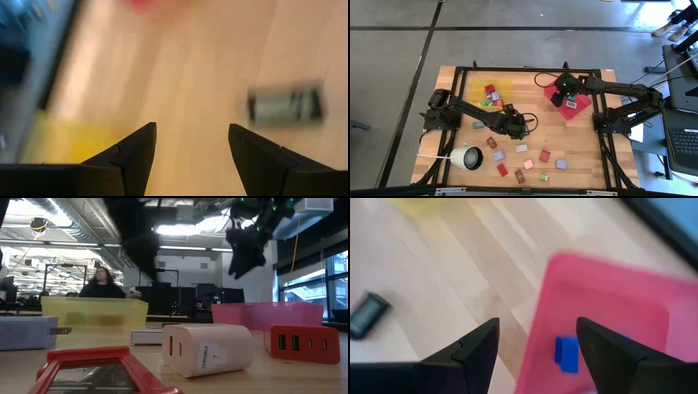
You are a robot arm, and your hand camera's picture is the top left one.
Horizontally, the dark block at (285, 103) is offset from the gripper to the right.
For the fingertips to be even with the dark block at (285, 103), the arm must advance 62 millimeters.
